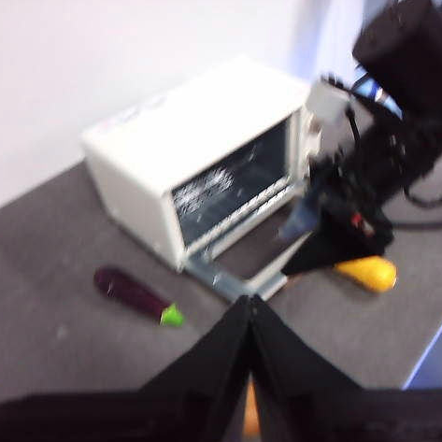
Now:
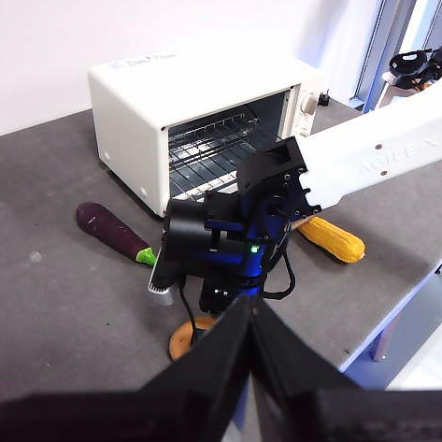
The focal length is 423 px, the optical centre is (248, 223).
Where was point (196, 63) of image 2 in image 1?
[189, 104]
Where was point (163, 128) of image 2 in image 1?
[165, 193]
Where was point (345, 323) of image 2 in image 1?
[387, 361]
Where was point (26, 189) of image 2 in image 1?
[42, 258]
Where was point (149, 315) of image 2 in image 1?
hidden
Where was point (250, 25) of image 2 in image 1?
[240, 31]
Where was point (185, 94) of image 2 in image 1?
[183, 147]
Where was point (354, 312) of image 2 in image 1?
[395, 346]
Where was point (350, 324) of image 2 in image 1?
[393, 361]
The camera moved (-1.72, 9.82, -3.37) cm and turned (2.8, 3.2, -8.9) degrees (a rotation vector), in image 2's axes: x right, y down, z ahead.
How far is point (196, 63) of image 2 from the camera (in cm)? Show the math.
In image 1: (189, 104)
Lens distortion: small
With the camera's turn undone = (189, 104) rotated by (-2.8, -3.2, 8.9) degrees = (183, 116)
Disparity in y = 116 - 63 = 53 px
Pixels from centre = 116 - 223 = -107 px
Depth = (focal length · move down - pixels from centre · move ahead) / disparity = (423 · 9.82 - (-107) · (-3.37)) / 53 = (4153.86 - 360.59) / 53 = 3793.27 / 53 = 71.6 cm
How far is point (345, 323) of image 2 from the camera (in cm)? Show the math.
In image 1: (387, 361)
Lens distortion: small
With the camera's turn undone = (387, 361) rotated by (-2.8, -3.2, 8.9) degrees = (339, 400)
Disparity in y = 400 - 323 = 77 px
Pixels from centre = 400 - 223 = 177 px
Depth = (focal length · move down - pixels from centre · move ahead) / disparity = (423 · 9.82 - 177 · (-3.37)) / 77 = (4153.86 - (-596.49)) / 77 = 4750.35 / 77 = 61.7 cm
